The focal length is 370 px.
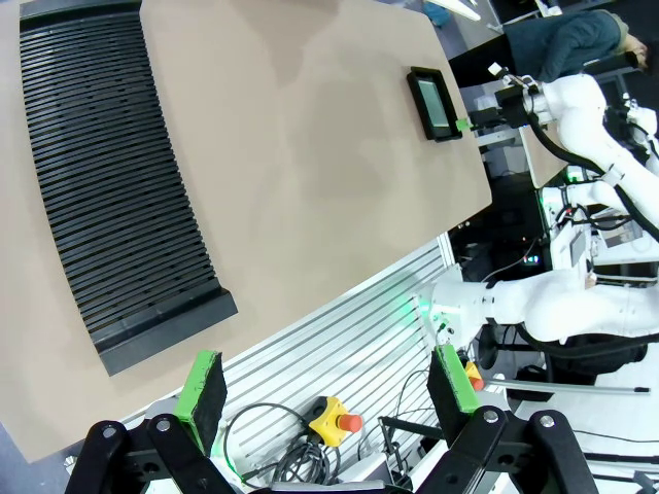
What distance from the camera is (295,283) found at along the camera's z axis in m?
0.569

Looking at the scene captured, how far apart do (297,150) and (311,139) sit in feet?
0.130

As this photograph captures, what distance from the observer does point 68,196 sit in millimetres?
354

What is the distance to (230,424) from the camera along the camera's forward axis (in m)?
0.620

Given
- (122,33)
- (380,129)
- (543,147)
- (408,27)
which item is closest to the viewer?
(122,33)

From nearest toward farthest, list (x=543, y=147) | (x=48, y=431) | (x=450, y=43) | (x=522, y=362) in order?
1. (x=48, y=431)
2. (x=543, y=147)
3. (x=450, y=43)
4. (x=522, y=362)

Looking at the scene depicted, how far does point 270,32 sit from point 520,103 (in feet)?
1.737

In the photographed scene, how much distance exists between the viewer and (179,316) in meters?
0.408

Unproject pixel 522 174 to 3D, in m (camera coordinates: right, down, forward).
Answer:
(1.319, -0.533, 2.278)

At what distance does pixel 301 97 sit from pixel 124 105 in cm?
30.7

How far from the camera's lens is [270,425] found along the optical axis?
67.8cm

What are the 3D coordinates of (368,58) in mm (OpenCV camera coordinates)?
(84, -419, 728)

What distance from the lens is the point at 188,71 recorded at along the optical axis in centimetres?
47.6

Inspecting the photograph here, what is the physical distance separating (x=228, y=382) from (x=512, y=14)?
4.604 m

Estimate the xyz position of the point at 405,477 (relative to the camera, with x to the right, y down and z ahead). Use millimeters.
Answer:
(199, 588, 843)

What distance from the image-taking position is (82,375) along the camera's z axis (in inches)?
14.12

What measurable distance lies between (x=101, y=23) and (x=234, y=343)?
0.488 metres

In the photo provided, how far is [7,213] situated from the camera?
0.309 metres

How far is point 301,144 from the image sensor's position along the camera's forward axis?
0.597m

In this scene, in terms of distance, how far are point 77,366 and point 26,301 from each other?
99mm

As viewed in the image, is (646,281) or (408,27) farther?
(646,281)

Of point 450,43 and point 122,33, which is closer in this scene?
point 122,33

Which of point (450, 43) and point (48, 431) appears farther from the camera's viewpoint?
point (450, 43)
